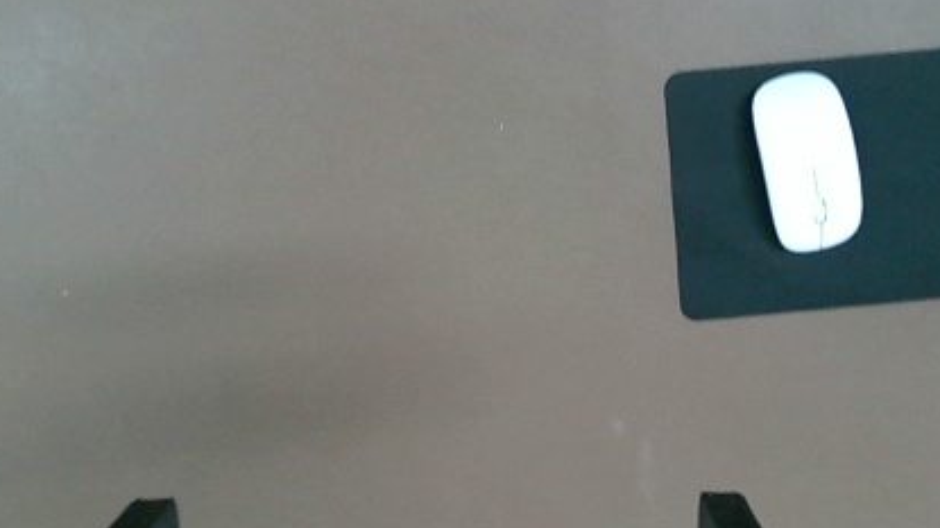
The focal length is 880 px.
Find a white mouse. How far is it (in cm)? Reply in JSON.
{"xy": [800, 118], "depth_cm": 54.4}
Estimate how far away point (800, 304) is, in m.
0.57
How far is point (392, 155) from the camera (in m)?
0.56
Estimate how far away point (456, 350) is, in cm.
57.8
